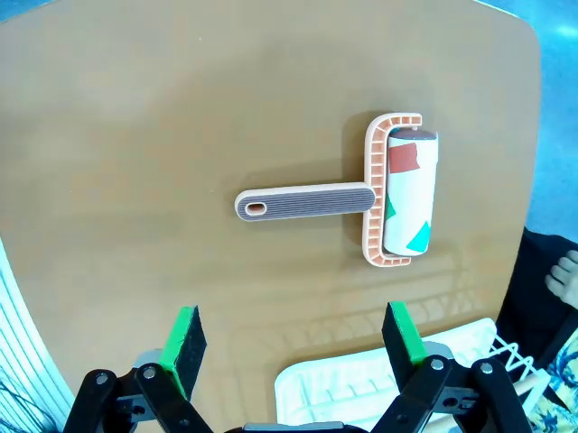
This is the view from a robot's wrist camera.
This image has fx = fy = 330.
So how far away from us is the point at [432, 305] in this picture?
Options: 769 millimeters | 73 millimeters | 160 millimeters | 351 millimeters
351 millimeters
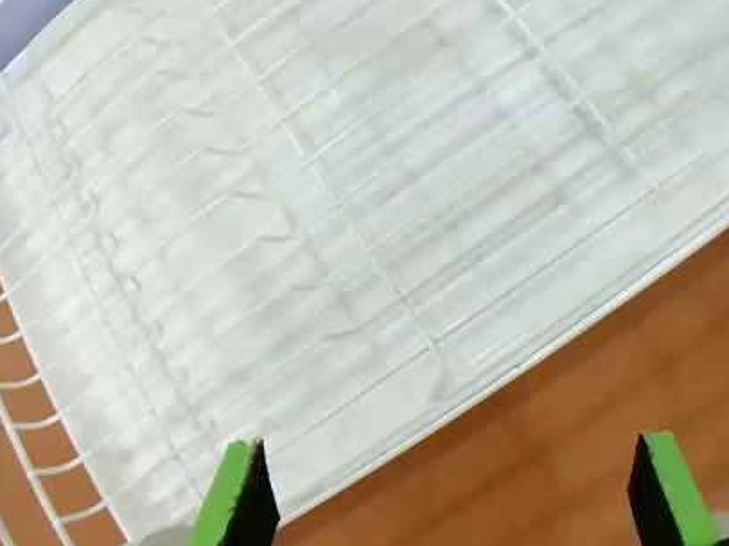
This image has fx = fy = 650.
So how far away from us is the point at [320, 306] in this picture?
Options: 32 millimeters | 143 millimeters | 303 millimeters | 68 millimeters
303 millimeters
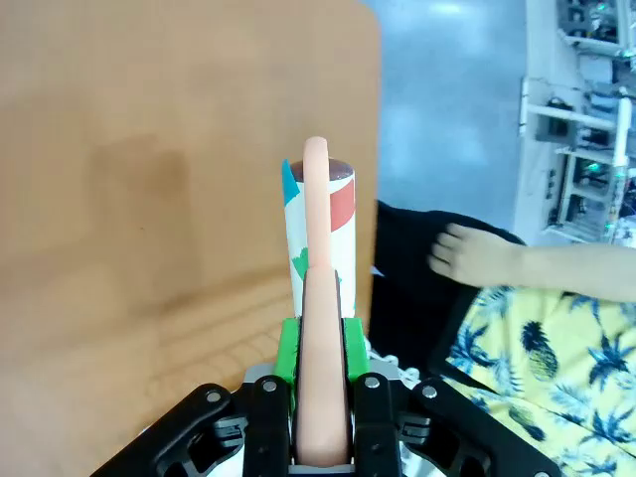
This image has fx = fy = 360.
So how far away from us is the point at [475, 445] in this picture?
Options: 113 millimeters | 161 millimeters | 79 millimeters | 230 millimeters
79 millimeters
